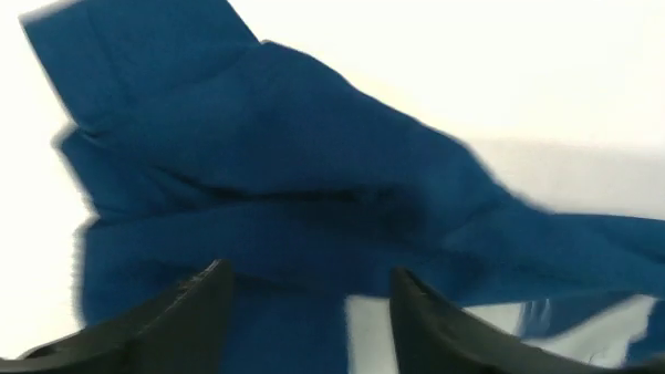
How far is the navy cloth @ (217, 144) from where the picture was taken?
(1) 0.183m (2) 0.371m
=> 1
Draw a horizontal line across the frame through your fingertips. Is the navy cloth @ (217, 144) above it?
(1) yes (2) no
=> 1
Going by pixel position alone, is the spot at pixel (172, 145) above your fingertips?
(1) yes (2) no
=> 1
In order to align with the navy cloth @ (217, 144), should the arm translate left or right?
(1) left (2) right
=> 1
